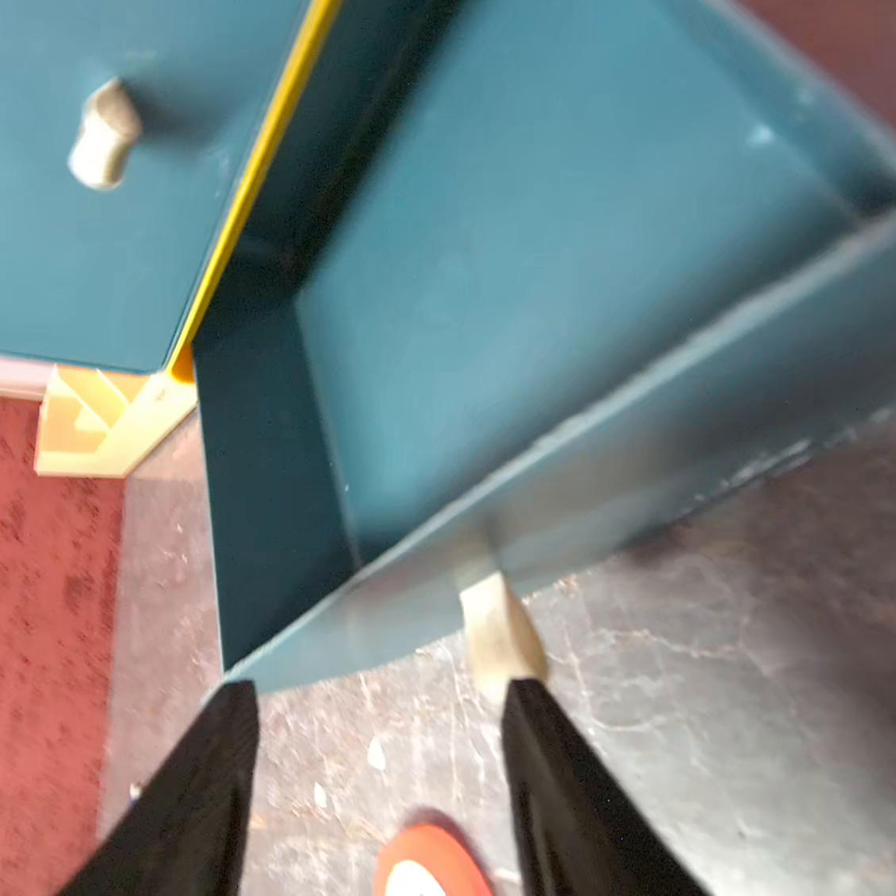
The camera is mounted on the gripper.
Which way does the white handle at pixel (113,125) have to go in the picture to reach the drawer at pixel (65,270)? Up or down?
down
Should the gripper translate right or left in the image frame to decrease separation from the drawer at pixel (65,270)?
left
Is the white handle currently positioned left of the claw? (yes/no)
yes
